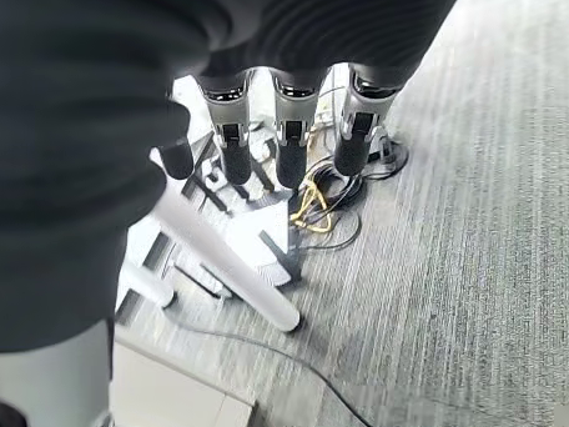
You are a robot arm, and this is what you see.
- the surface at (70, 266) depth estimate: 4.8 inches
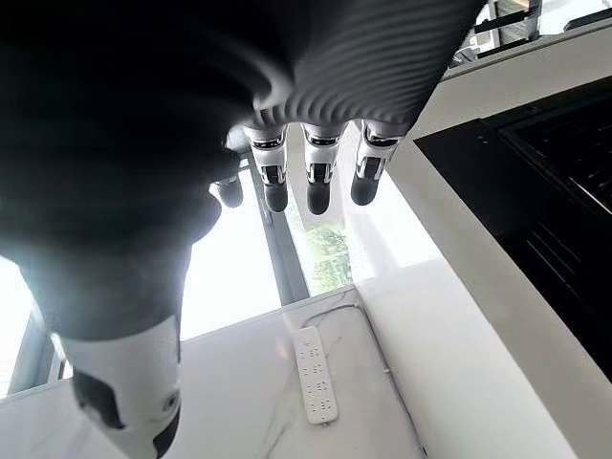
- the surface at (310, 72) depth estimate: 3.0 inches
